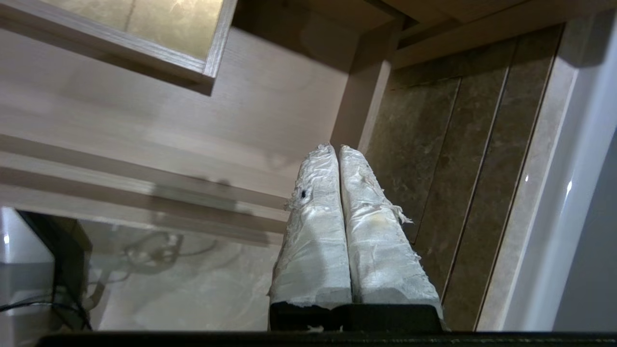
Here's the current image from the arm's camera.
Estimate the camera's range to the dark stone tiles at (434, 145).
49.5 cm
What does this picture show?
A gripper with two white-wrapped fingers is seen in a room with pale wooden furniture or panels, brown tiles and a glossy white edge on the right.
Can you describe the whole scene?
Two gripper fingers wrapped in rough white material reach in from the bottom edge, with pale wood panels behind them. Brown tiles with thin lines between them and a smooth white edge are on the right. At the lower left, there is a white object with dark cables beside it.
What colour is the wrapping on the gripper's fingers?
The wrapping is white.
